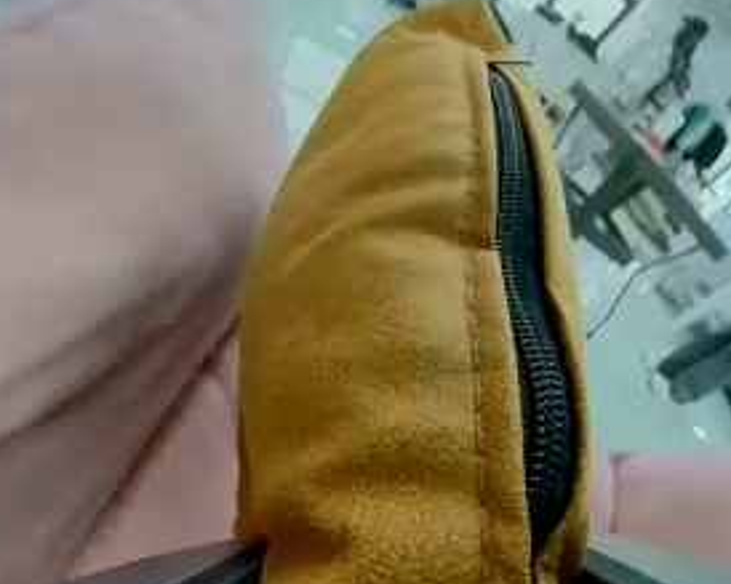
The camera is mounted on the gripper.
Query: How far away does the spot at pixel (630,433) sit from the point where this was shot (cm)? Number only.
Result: 137
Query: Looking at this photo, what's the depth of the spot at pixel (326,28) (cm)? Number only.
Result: 230
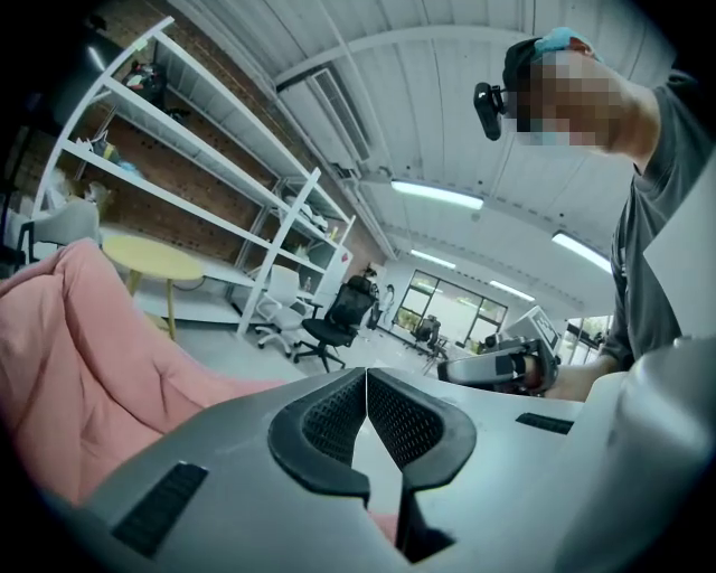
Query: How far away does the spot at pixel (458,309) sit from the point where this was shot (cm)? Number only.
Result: 498
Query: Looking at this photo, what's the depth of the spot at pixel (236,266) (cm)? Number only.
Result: 179
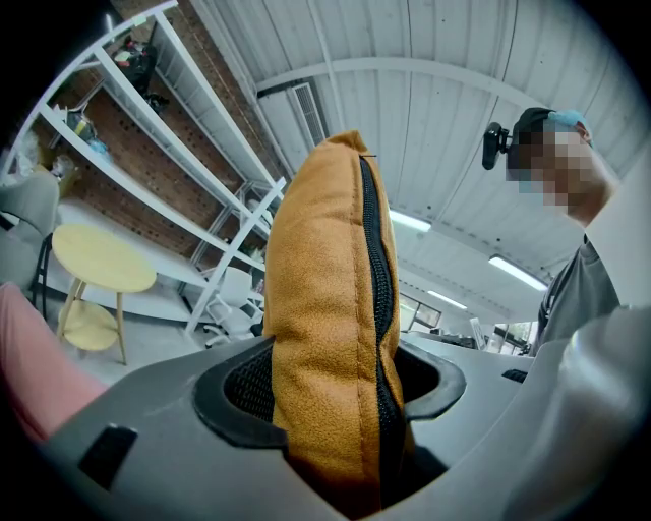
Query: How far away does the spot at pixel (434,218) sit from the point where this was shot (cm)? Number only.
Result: 202
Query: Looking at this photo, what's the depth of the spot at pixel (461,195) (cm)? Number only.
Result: 144
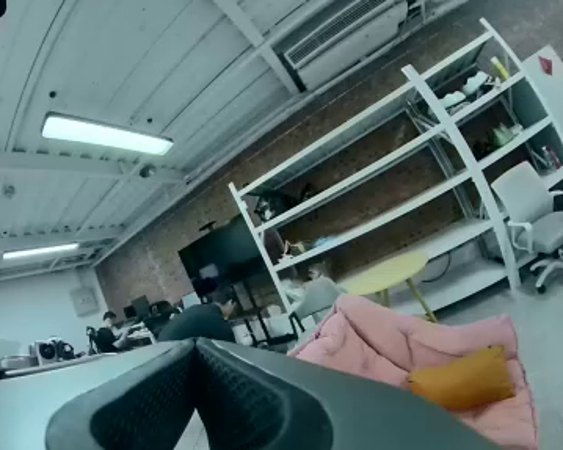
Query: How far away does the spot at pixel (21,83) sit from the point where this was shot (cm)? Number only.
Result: 81
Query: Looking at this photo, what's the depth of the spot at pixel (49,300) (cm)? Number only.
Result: 317
